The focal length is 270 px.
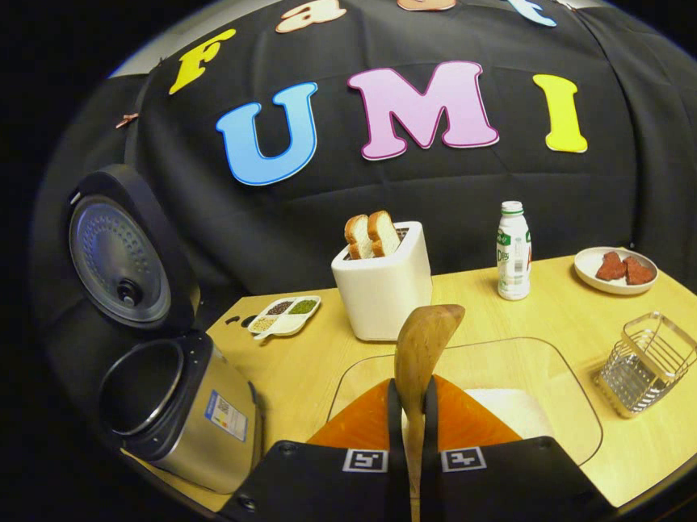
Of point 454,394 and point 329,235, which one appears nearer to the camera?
point 454,394

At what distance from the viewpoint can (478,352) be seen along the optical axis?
0.324m

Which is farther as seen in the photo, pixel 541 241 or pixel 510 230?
pixel 541 241

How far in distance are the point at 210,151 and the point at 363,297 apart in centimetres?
68.0

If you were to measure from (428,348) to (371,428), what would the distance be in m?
0.052

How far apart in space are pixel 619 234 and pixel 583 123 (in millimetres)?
455

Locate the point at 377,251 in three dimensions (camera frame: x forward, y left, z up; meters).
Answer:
(0.388, -0.043, 0.017)

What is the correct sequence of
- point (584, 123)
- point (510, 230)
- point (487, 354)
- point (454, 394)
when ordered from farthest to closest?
1. point (584, 123)
2. point (510, 230)
3. point (487, 354)
4. point (454, 394)

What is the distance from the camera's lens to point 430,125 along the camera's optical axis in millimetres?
541

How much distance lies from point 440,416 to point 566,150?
805mm

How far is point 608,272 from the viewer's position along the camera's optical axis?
1.081 ft

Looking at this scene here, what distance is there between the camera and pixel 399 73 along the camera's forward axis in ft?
1.637

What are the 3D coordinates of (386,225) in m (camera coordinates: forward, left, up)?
(0.413, -0.060, 0.066)

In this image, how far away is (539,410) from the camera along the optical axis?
17.6 cm

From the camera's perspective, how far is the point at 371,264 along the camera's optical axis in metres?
0.360

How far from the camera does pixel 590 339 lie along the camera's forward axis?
240 millimetres

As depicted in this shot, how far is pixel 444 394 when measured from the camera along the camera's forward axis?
0.351 feet

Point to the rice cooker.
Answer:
(176,405)
